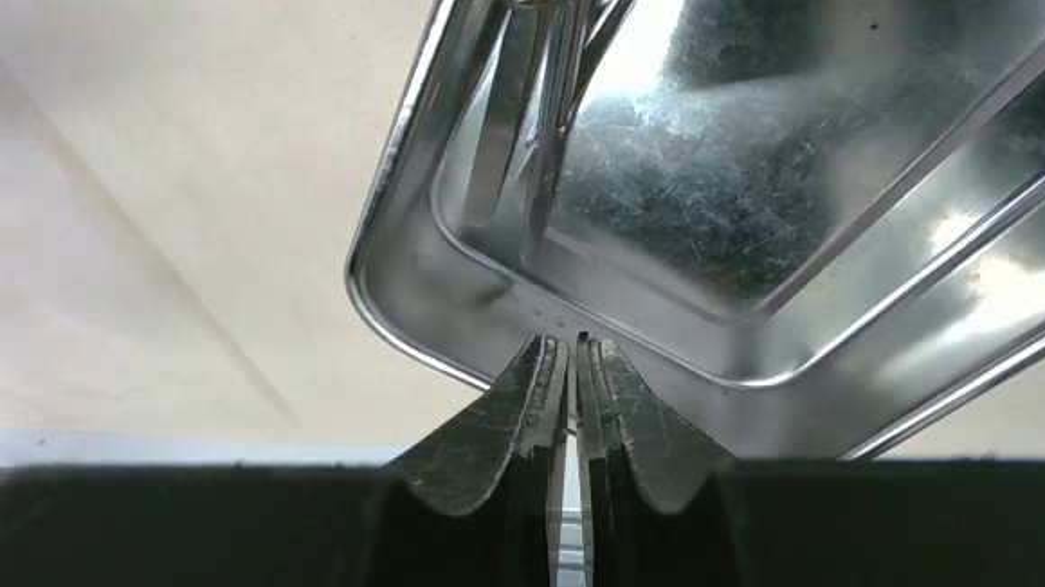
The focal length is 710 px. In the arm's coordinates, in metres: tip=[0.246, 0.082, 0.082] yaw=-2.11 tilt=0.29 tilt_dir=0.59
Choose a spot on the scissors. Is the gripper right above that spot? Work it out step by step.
Scissors: at (546, 2)
Going straight down, the gripper lands at: (630, 146)
Offset right in the image ≈ -0.022 m
Offset up in the image ≈ 0.043 m
Image right, in the arm's axes = (cos(yaw), sin(yaw)) = (cos(-2.11), sin(-2.11)) = (-0.513, -0.858)
Image up, in the arm's axes = (-sin(yaw), cos(yaw)) = (0.858, -0.513)
Move = offset right × image right + offset up × image up = -0.022 × (-0.513, -0.858) + 0.043 × (0.858, -0.513) = (0.048, -0.003) m
New position = tip + move = (0.246, 0.082) + (0.048, -0.003) = (0.294, 0.079) m
Distance to move = √(0.048² + (-0.003)²) = 0.048 m
Lined up (within 0.02 m)? 0.048 ≥ 0.02, so no
